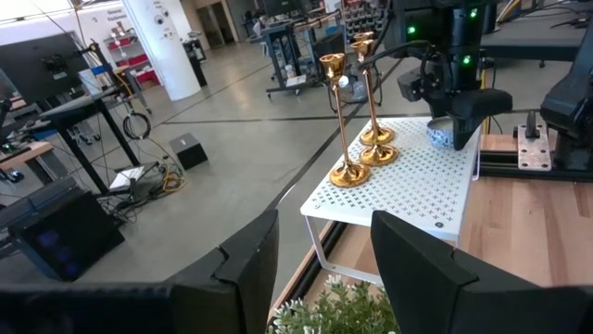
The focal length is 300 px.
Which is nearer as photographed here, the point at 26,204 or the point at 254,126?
the point at 26,204

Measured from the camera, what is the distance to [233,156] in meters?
3.485

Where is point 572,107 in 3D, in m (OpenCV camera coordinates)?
(0.441, -0.101, 0.479)

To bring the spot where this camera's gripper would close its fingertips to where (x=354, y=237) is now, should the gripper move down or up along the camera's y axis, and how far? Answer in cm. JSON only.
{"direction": "down", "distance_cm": 10.7}

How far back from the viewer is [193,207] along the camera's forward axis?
2850 mm

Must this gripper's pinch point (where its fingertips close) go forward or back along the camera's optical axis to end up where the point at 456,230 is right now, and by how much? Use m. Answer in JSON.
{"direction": "forward", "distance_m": 0.246}

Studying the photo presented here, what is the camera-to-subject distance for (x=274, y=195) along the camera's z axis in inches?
103.22

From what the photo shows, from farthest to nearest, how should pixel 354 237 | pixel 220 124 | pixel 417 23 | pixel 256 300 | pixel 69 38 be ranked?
1. pixel 220 124
2. pixel 69 38
3. pixel 354 237
4. pixel 417 23
5. pixel 256 300

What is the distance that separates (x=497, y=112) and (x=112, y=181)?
13.309 feet

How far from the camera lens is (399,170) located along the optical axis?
1.609 feet

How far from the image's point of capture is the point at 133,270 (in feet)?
7.577

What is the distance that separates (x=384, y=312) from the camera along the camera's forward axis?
0.945 ft

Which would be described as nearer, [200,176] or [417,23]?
[417,23]

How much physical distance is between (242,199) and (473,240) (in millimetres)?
2365

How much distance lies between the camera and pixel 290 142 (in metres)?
3.360

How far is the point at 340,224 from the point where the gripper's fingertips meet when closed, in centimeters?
48.1

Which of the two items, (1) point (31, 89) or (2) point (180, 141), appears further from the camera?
(2) point (180, 141)

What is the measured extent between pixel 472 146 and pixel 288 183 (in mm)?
2255

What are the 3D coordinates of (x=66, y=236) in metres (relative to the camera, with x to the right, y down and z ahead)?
(-1.843, 0.525, 2.346)

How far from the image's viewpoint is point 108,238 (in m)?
2.618

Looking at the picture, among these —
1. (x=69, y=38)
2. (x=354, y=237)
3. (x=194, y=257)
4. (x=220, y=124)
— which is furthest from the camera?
(x=220, y=124)

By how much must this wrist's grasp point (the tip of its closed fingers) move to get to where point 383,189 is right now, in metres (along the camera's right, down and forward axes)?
(0.119, 0.012, 0.349)

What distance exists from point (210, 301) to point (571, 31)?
1088 millimetres

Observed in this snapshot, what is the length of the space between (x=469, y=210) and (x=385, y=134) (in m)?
0.207

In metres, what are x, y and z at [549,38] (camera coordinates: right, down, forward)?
(0.655, -0.342, 0.774)

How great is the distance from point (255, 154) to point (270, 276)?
332.8 centimetres

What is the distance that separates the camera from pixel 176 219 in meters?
2.751
